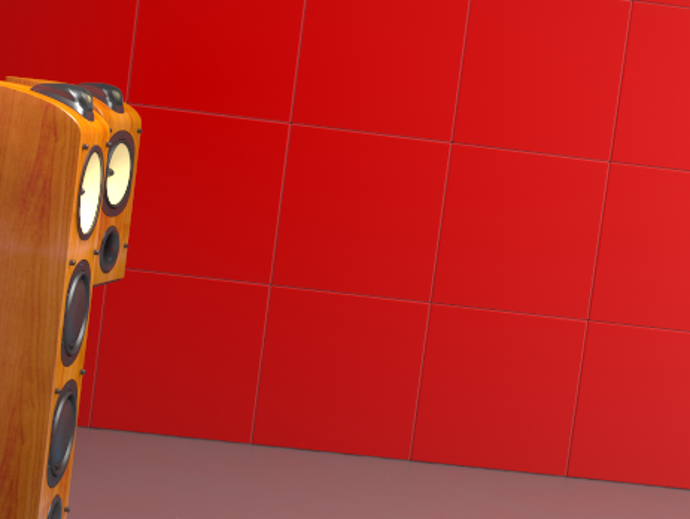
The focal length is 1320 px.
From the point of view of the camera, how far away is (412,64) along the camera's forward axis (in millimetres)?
4025

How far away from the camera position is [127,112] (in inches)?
109

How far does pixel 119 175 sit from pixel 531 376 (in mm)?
1846

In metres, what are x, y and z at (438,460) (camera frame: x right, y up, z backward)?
(0.29, -0.62, -4.19)

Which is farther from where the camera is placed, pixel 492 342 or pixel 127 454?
pixel 492 342

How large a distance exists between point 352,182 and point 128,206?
1.32 metres

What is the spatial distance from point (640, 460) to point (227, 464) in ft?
4.38

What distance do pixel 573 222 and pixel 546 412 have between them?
0.60m

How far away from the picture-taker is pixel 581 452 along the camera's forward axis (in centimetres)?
425

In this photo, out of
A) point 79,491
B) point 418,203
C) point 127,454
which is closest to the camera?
point 79,491

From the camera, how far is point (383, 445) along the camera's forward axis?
4166mm

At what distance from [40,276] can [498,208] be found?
2.22m

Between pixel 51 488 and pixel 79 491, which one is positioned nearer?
pixel 51 488

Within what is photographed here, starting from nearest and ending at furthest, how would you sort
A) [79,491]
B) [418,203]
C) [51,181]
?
[51,181] < [79,491] < [418,203]

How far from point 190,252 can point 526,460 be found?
1244mm

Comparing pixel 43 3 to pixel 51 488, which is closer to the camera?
pixel 51 488

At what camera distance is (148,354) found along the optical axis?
4.04 meters

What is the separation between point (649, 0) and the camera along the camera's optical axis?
409 centimetres

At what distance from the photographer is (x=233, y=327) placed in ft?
13.3

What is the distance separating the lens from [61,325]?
2.15m

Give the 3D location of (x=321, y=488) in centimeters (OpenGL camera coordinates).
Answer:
(-7, -64, -376)

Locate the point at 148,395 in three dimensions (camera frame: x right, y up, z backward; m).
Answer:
(-0.60, -0.42, -4.06)

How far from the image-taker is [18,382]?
215cm
